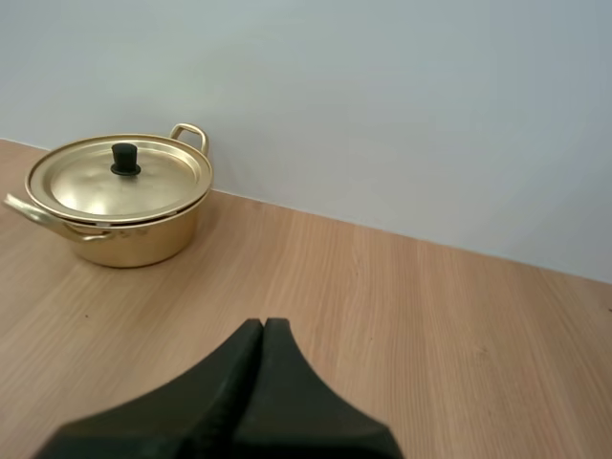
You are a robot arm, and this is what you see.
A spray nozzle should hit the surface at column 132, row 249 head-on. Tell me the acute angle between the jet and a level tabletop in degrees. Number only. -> 12
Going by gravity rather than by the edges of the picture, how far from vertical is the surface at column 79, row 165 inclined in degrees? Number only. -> 79
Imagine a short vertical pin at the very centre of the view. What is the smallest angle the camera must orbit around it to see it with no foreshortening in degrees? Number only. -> 37
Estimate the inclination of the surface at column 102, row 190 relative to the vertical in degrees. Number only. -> 85
